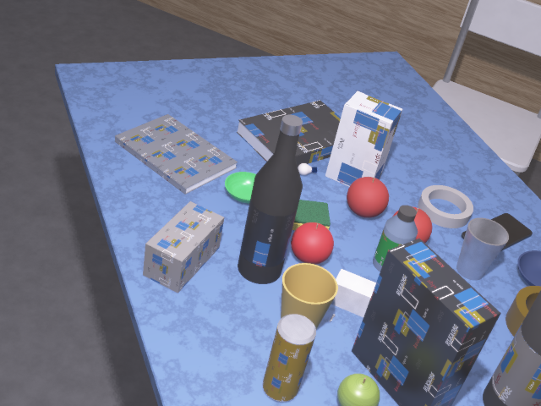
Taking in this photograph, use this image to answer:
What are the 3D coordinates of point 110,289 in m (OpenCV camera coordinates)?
(-0.517, 0.280, 2.390)

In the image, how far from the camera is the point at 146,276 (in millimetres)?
1200

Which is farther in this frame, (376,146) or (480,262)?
(376,146)

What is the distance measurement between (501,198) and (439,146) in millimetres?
193

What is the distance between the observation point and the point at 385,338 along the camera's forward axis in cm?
107.5

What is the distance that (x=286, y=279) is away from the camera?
3.763 feet

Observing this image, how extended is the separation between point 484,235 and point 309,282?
0.365 metres

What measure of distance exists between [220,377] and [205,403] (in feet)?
0.166

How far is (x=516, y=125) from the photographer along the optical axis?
2.727 m

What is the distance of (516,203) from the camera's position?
1.543 m

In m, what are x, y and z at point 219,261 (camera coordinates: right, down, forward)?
(-0.087, 0.100, 1.259)

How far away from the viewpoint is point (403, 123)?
171.4 cm

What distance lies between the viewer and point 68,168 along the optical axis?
283.0cm

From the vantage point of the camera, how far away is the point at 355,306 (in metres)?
1.209

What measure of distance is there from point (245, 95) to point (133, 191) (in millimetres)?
446

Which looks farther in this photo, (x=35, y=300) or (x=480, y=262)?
(x=35, y=300)
